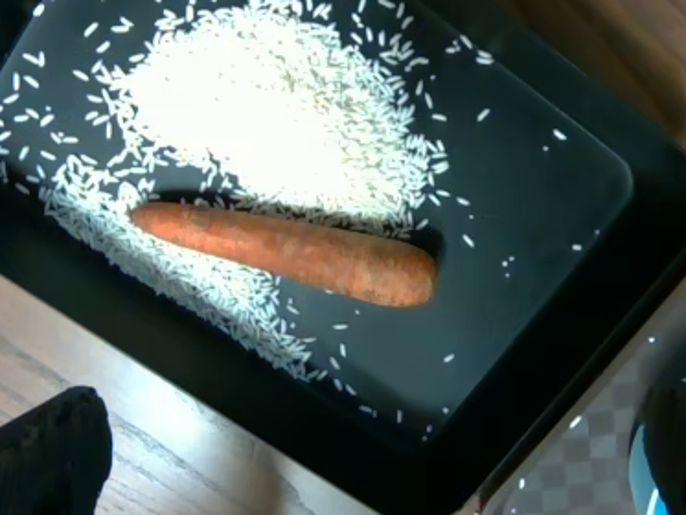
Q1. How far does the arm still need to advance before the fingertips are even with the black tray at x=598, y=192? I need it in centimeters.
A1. 16.4 centimeters

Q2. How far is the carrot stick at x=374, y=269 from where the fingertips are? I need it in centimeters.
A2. 14.6 centimeters

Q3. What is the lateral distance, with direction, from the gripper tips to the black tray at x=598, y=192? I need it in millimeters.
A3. right by 98 millimeters

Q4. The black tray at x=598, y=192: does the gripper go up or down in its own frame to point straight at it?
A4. down

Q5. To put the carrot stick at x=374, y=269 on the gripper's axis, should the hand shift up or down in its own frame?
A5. down

